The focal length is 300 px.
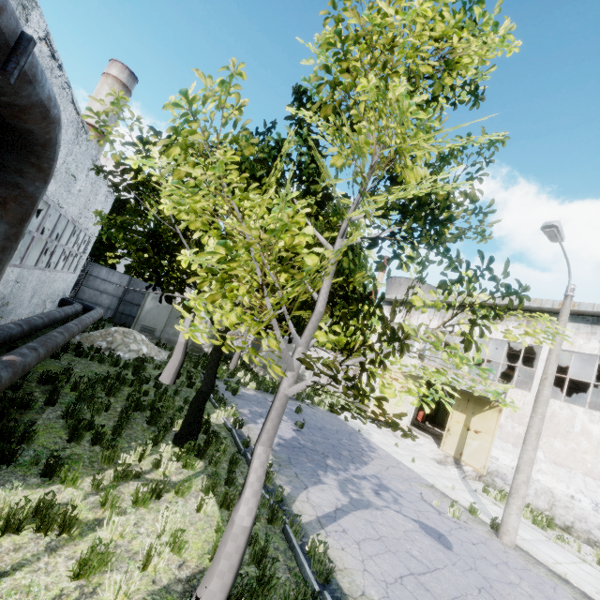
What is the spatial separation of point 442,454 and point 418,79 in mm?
19868

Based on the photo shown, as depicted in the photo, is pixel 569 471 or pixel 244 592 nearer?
pixel 244 592

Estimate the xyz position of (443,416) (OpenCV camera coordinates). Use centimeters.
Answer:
(1525, 1237, 3180)

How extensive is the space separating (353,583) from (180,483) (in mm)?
3715

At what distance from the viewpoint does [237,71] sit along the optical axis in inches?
98.1

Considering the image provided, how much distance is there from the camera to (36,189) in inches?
143

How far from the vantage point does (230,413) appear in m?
11.6

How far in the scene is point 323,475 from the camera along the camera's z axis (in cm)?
953

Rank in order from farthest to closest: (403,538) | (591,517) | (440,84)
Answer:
(591,517) > (403,538) > (440,84)

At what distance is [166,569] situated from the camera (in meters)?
4.33

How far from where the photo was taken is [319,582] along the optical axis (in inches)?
203

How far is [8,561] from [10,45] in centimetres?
547

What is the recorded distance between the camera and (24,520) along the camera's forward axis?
13.3 feet

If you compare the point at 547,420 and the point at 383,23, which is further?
the point at 547,420

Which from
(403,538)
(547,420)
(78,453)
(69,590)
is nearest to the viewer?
(69,590)

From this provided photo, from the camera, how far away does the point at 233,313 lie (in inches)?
150

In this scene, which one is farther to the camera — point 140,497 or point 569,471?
point 569,471

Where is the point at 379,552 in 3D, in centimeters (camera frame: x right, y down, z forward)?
(175, 557, 662)

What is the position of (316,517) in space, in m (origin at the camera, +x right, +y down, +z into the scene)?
(0.39, 5.12, 7.08)

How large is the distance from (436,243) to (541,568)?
36.0 feet

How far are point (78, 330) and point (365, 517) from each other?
11.7 meters

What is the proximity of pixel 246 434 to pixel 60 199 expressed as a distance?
1071 centimetres

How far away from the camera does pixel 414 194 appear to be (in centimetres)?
376
